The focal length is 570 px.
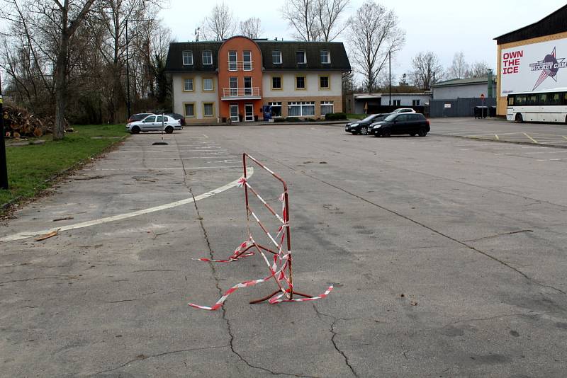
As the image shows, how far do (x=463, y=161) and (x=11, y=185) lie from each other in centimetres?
1457

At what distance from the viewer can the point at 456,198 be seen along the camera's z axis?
11.6 metres

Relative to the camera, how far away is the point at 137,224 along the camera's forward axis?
30.5 ft

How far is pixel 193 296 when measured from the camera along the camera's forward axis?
18.6 feet

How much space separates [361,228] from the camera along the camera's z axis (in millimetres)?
8859

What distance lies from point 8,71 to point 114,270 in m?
60.3

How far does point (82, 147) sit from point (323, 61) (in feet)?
174

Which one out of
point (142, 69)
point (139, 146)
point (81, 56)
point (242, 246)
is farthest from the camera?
point (142, 69)

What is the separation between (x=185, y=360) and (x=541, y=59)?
5963 centimetres

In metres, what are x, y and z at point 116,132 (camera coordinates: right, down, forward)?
(-13.15, -4.50, 44.84)

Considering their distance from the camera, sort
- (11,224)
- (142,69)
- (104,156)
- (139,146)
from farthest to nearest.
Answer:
(142,69) > (139,146) > (104,156) > (11,224)

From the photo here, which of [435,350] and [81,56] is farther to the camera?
[81,56]

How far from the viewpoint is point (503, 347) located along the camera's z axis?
4.35 m

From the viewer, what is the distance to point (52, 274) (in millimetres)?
6418

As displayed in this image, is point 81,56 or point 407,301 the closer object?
point 407,301

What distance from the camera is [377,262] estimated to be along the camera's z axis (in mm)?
6812

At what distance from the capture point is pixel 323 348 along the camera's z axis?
4371 mm

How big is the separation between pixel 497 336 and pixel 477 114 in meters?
65.6

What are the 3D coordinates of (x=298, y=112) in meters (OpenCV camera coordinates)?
(2.00, -9.99, 74.62)

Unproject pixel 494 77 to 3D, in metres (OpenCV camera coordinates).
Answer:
(29.20, -15.46, 78.81)

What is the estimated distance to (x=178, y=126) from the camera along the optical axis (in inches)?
1900

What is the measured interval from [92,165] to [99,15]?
1490cm

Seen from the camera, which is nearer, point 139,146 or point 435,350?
point 435,350
